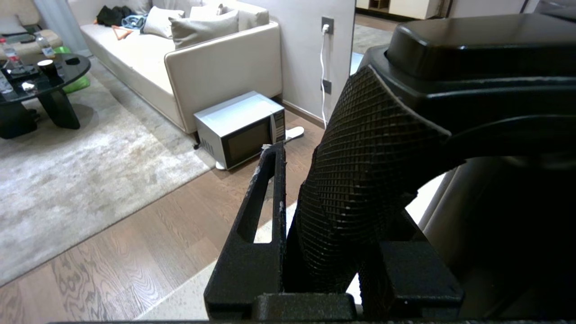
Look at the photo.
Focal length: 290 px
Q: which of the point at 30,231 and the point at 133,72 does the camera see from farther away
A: Between the point at 30,231 and the point at 133,72, the one lying at greater depth is the point at 133,72.
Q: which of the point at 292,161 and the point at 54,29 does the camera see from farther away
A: Between the point at 292,161 and the point at 54,29, the one lying at greater depth is the point at 54,29.
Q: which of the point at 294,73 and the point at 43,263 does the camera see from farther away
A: Between the point at 294,73 and the point at 43,263, the one lying at greater depth is the point at 294,73.
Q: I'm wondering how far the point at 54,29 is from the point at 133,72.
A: A string stretched from the point at 133,72 to the point at 54,29 would measure 5.7 ft.
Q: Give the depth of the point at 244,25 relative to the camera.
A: The depth of the point at 244,25 is 6.6 ft.
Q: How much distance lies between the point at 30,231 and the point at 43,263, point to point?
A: As the crow flies, the point at 30,231 to the point at 43,263 is 0.9 ft.
